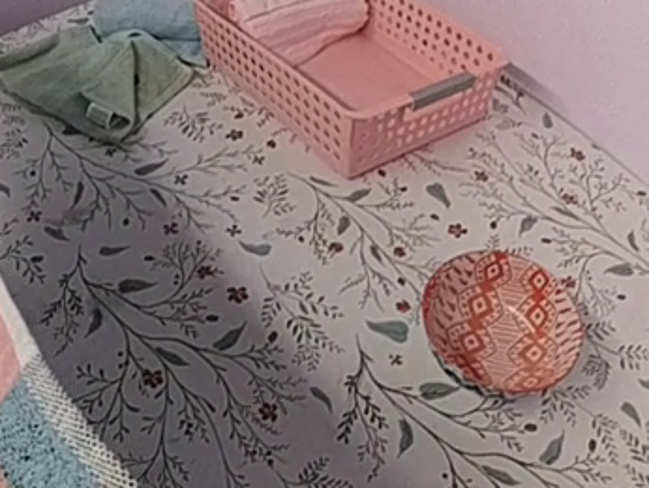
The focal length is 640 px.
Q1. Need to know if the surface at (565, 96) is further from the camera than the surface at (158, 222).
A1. yes

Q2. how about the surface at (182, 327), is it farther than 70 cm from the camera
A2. no

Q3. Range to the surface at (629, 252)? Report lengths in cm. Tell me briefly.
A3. Maybe 55.3 cm.

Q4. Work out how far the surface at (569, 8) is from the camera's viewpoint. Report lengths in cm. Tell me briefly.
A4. I'd estimate 60.7 cm.

